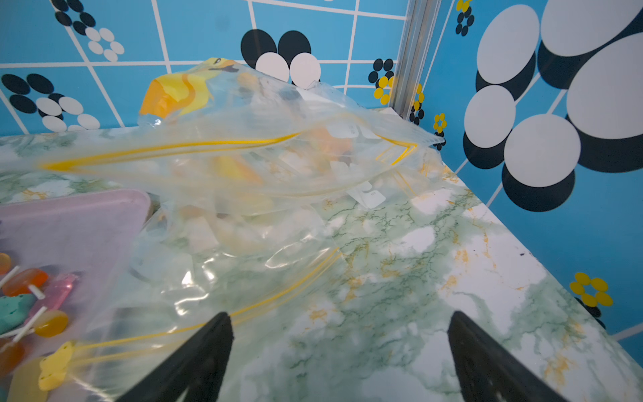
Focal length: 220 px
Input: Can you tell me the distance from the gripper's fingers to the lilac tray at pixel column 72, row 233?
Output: 26.0 centimeters
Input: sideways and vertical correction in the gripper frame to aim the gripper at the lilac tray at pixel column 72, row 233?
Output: Left: 23.7 centimeters, down: 3.0 centimeters
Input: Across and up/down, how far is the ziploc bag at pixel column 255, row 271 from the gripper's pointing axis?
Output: Left: 6.9 centimeters, down: 5.2 centimeters
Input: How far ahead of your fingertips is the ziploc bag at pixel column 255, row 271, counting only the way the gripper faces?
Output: 8.3 centimeters
